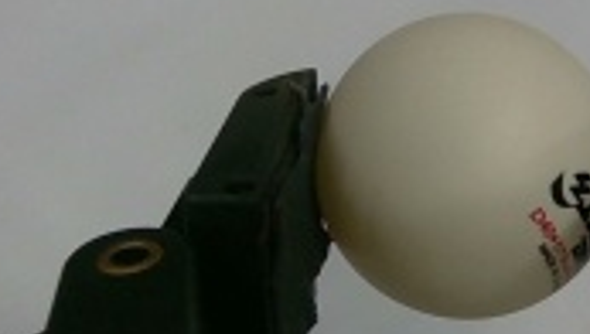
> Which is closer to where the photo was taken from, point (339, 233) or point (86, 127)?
point (339, 233)
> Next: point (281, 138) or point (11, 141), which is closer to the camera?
point (281, 138)
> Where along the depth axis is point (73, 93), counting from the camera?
about 29 centimeters
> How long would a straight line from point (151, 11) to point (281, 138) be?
about 23 centimeters
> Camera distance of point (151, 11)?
about 30 centimeters
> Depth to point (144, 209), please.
about 26 centimeters
